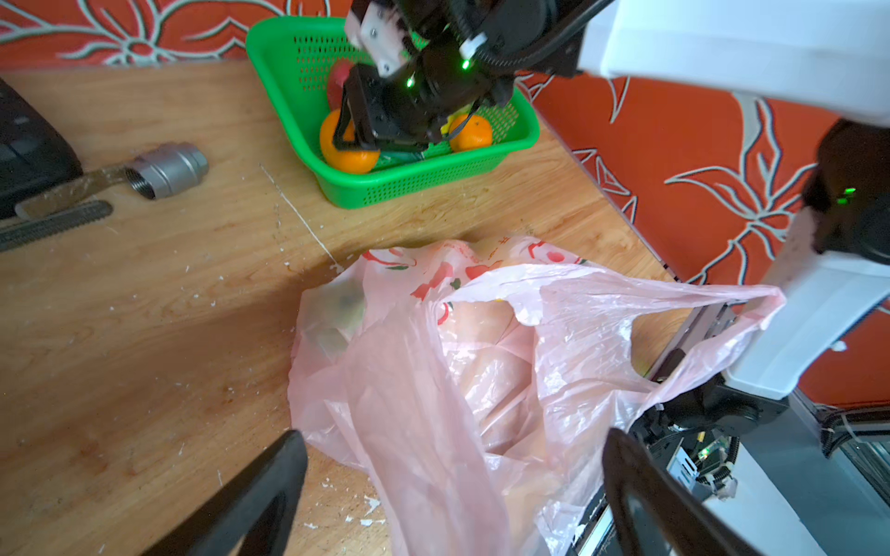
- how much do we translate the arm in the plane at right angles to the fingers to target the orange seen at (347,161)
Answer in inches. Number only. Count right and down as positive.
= [-5, -1]
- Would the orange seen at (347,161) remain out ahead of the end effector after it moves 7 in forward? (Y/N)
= Y.
